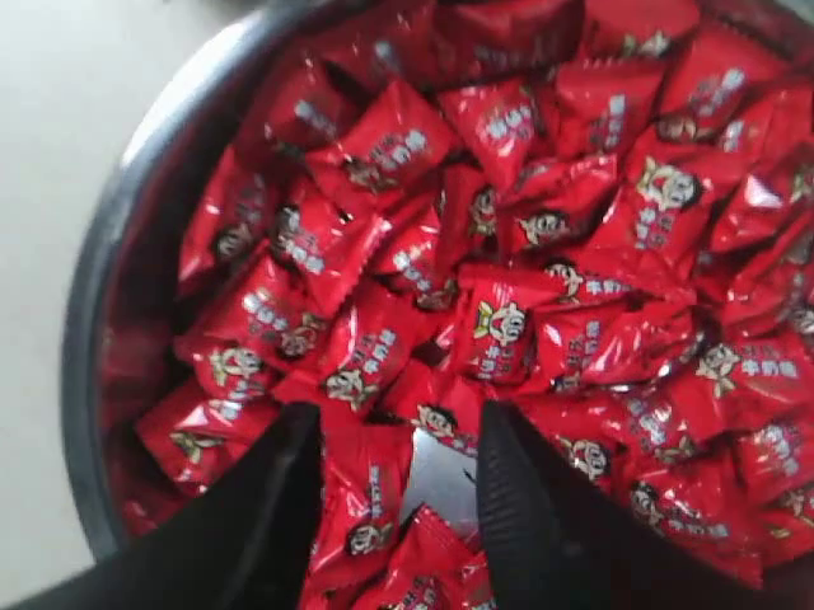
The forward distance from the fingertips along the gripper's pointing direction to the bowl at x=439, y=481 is 5.5 centimetres.
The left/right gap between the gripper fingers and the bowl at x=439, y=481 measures 1.2 centimetres to the right.
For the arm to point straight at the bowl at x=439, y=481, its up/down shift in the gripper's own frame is 5.2 centimetres down.
